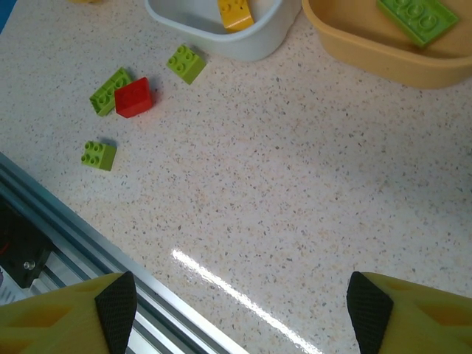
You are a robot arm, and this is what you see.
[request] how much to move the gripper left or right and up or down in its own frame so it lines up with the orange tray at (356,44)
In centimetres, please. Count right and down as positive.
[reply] 8.9, -6.8
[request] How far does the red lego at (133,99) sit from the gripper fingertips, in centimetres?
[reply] 30.9
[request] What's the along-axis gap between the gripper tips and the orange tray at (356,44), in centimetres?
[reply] 17.3
